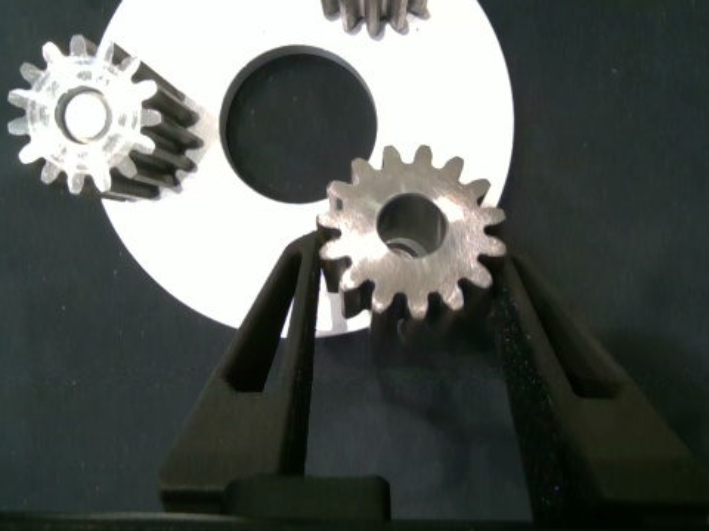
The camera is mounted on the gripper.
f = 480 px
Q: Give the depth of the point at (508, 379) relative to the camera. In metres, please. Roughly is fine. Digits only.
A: 0.10
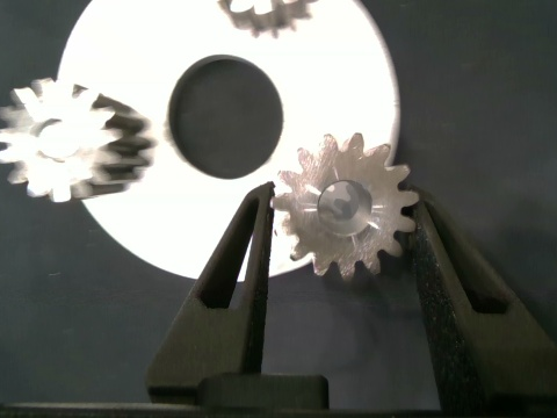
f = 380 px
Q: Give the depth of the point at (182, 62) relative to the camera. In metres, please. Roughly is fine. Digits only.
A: 0.16
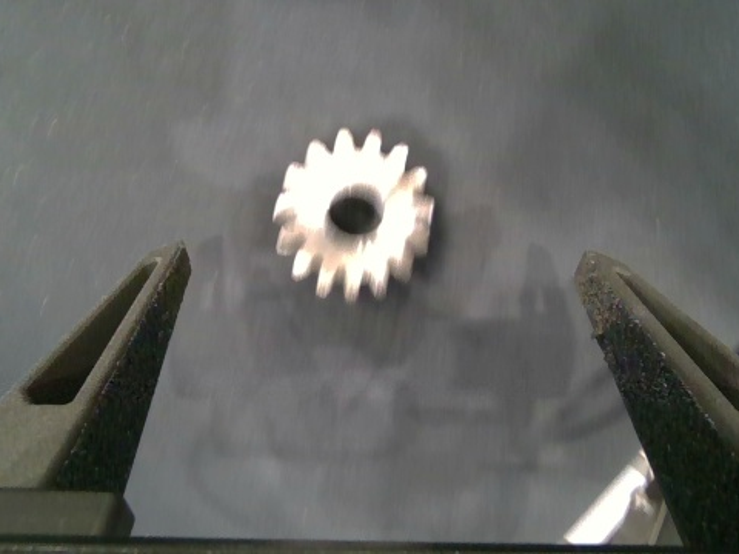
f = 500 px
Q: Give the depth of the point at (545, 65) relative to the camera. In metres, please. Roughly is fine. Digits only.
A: 0.16
